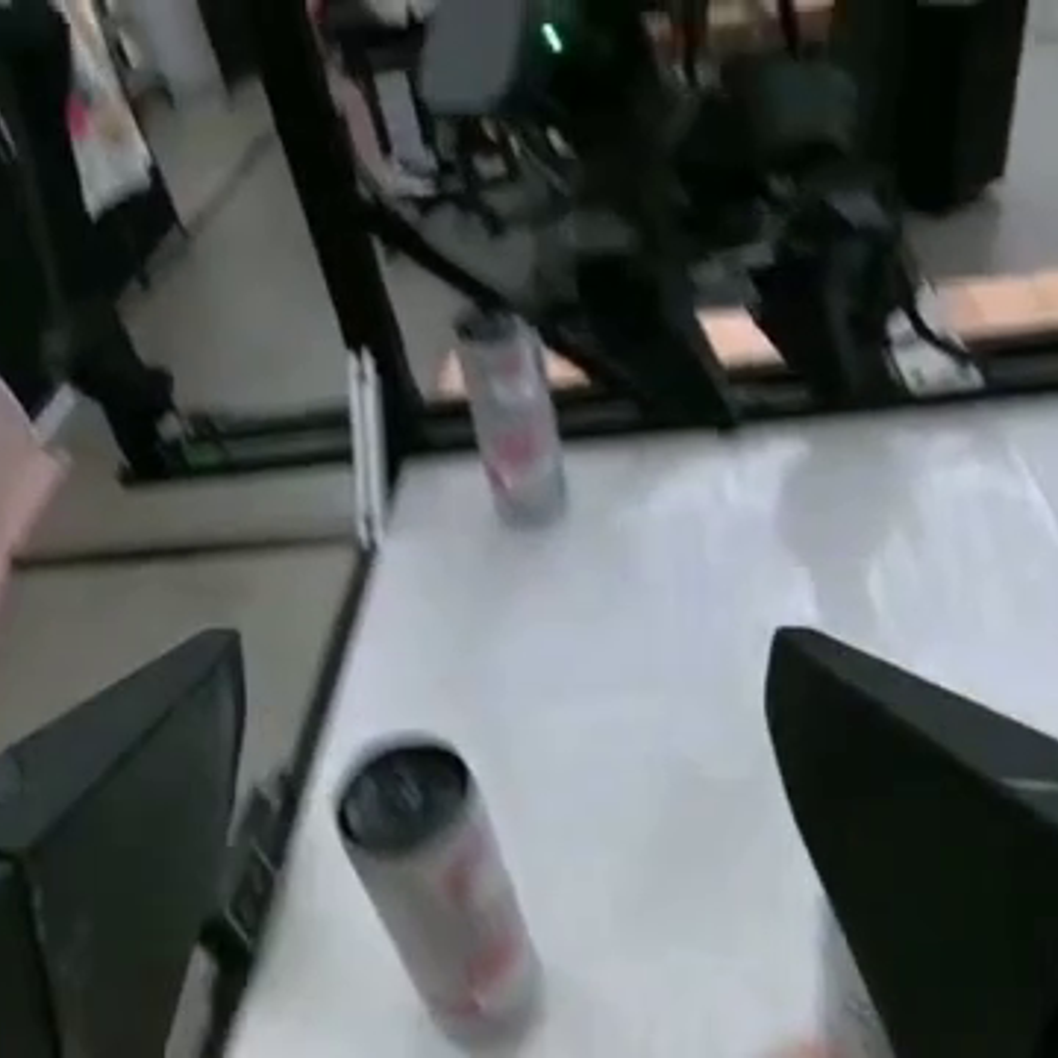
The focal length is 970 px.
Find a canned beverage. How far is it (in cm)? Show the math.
Location: (412, 821)
Opposite edges: (380, 916), (504, 871)
Apparent span = √((504 − 380)² + (916 − 871)²) = 132 px
Actual span ≈ 5.1 cm
Depth = focal length × actual span / apparent span = 970 × 5.1 / 132 = 37.5 cm
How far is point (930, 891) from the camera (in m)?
0.084
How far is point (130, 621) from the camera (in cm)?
217.9
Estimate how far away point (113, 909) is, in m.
0.071
